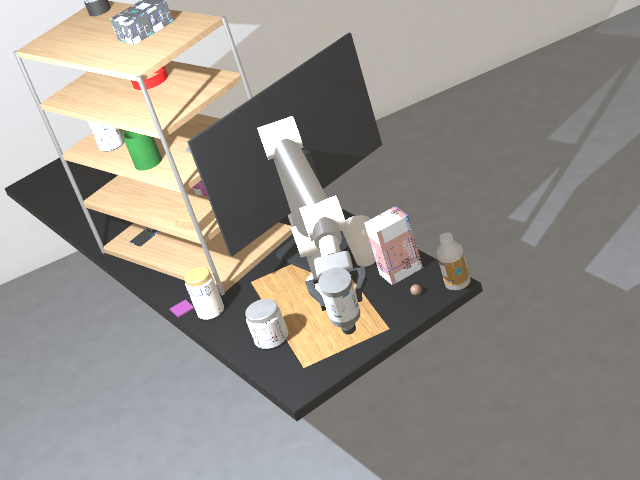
How far off is the mug @ <142, 150> from whoever took this picture?
Answer: Roughly 331 centimeters.
Depth of the spot at pixel <28, 159> from the viewer?
Answer: Roughly 527 centimeters.
Along the viewing direction, how far away is the cup @ <359, 240>?
Answer: Roughly 327 centimeters.
For this image, is the camera closer to the box @ <199, 212> or not, when compared with the spot at pixel <445, 440>? Yes or no?
Answer: Yes.
Depth comparison between the spot at pixel <571, 186> and the spot at pixel <145, 118>: which is farther?
Answer: The spot at pixel <571, 186>.
